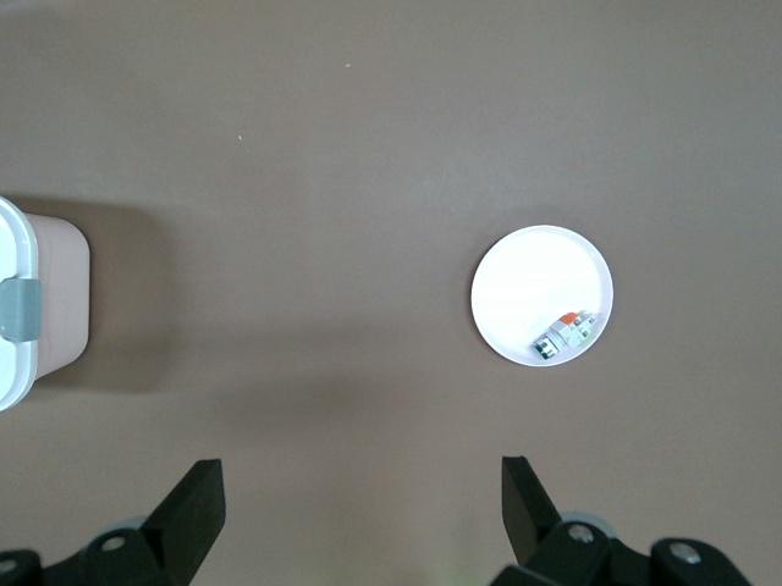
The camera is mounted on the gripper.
Measure the width of the white plate from the image. (Unit: centimetres) A rough figure will do. Say it as you would aloud. Eighteen centimetres.
Which of the white plate and the white box is at the greater distance from the camera? The white plate.
